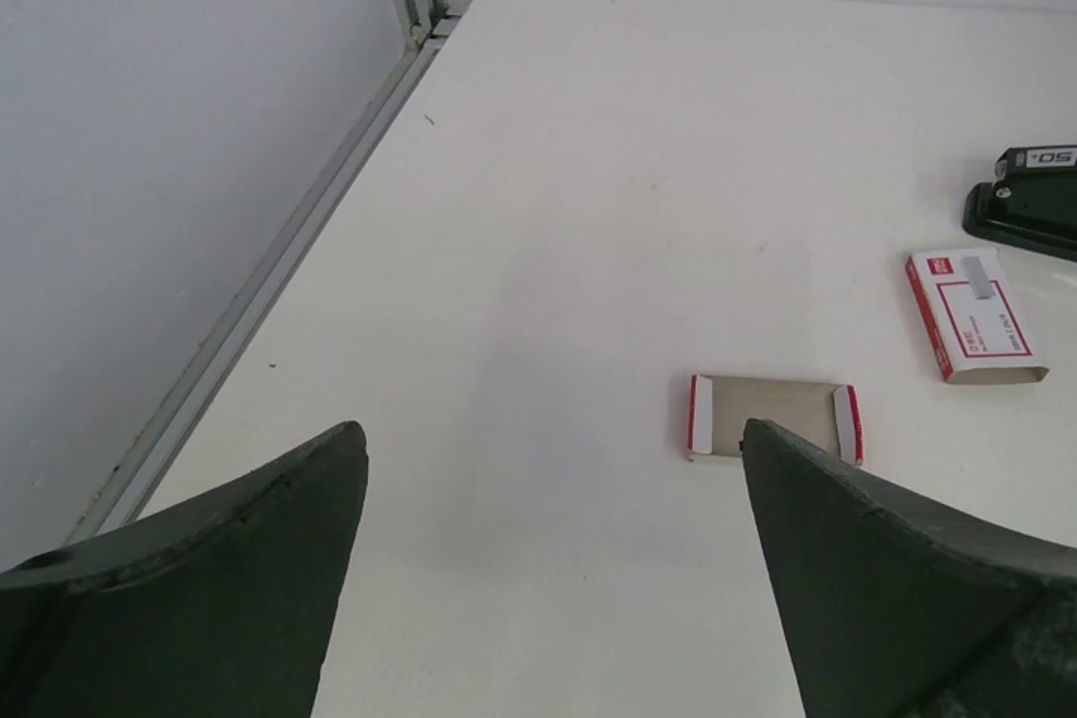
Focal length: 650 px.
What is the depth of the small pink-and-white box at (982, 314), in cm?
29.2
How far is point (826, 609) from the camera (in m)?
0.105
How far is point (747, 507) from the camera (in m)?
0.254
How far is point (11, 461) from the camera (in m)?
0.278
